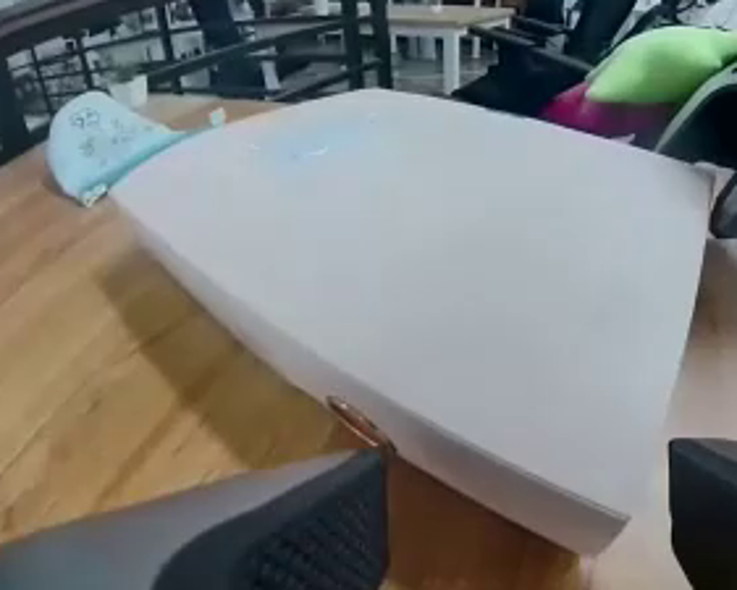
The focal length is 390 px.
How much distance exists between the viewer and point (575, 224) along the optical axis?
12.4cm

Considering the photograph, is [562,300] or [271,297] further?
[271,297]

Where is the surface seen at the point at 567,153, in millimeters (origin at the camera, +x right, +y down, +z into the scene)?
(119, -89, 214)

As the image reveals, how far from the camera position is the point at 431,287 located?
12.4 cm

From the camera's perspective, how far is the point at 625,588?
0.333ft

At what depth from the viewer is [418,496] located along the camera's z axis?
5.87 inches

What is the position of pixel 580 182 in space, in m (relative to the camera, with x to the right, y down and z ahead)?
(0.083, -0.046, 0.140)

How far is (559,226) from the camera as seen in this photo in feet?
0.408

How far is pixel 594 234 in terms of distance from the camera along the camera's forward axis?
0.119 meters

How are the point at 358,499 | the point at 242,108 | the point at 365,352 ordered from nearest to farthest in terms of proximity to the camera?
the point at 358,499, the point at 365,352, the point at 242,108

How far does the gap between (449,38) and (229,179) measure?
1608 mm

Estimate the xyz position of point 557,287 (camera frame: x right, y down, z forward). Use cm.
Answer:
(5.5, -0.2, 10.9)

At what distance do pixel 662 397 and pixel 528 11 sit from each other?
498.2 cm

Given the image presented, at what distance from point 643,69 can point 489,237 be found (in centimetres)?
70.2

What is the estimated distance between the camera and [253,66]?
7.035 ft

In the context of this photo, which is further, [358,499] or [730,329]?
[730,329]

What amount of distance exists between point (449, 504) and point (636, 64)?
30.32 inches

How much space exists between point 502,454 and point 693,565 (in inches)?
2.06

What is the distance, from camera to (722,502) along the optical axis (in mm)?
50

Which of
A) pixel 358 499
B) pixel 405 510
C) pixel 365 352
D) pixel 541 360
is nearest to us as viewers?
pixel 358 499

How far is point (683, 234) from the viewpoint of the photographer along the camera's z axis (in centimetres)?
13.5

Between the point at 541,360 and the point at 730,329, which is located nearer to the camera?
the point at 541,360

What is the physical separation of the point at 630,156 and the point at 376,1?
4.992 ft
